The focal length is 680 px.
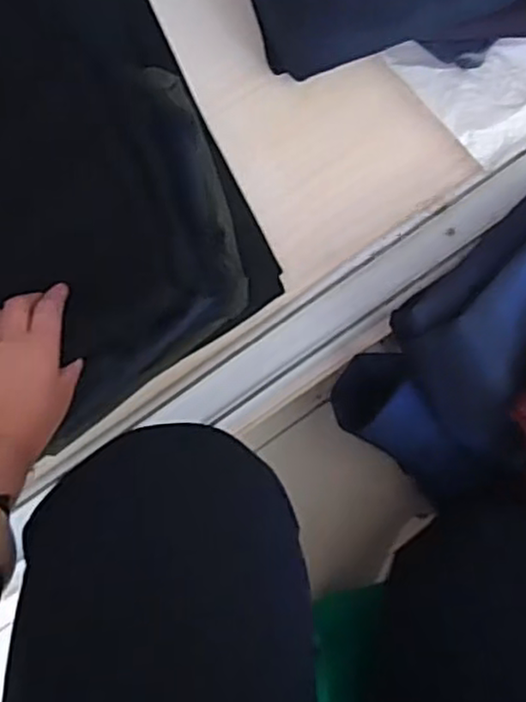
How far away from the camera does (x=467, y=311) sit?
50.5 cm

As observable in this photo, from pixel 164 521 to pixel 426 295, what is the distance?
24.6 cm

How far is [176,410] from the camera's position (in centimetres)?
60.0

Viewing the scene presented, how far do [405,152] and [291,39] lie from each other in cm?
14.0

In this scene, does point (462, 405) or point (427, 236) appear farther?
point (427, 236)

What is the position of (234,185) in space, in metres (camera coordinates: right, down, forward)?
(-0.025, -0.152, 0.608)

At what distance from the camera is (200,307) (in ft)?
1.894

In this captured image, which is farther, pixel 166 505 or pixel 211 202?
pixel 211 202

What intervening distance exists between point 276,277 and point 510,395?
0.220 metres

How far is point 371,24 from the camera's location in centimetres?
53.5

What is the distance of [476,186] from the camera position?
576 millimetres

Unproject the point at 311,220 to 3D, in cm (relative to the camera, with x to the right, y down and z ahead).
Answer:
(4.5, -12.0, 60.9)

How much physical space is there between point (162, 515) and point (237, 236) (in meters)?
0.268

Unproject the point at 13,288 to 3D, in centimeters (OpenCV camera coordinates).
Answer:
(-20.8, -5.5, 58.3)

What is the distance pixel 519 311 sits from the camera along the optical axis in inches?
20.02

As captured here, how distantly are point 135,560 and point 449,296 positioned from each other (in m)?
0.281

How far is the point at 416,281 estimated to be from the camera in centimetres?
59.2

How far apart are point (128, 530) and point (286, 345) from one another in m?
0.241

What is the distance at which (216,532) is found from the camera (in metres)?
0.427

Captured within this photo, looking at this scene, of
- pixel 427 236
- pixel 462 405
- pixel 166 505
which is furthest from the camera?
pixel 427 236

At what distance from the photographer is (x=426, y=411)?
54.5cm

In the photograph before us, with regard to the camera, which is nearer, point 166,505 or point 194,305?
point 166,505

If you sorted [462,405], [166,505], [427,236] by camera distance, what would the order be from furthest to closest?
[427,236] → [462,405] → [166,505]
